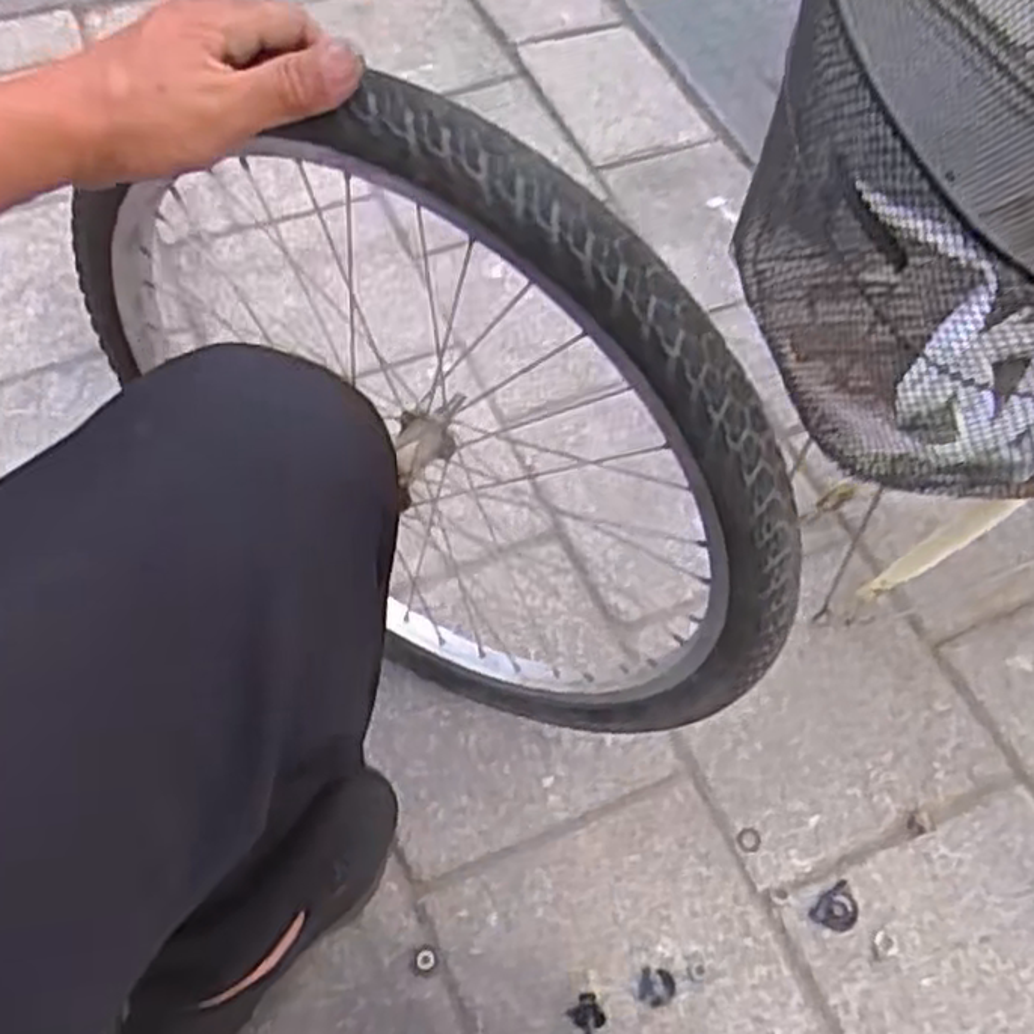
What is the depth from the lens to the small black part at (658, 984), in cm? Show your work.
Edges: (656, 967), (656, 1008)
Actual size across the line of sight ≈ 3.1 cm
Apparent size = 1008 - 967 = 41 px
Focal length ≈ 1030 px
Distance = focal length * actual size / apparent size = 1030 * 3.1 / 41 = 77.9 cm
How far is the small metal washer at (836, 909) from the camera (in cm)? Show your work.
Edges: (809, 918), (851, 889)
Actual size across the line of sight ≈ 4.0 cm
Apparent size = sqrt((851 - 809)^2 + (918 - 889)^2) = 51 px
Distance = focal length * actual size / apparent size = 1030 * 4.0 / 51 = 80.8 cm
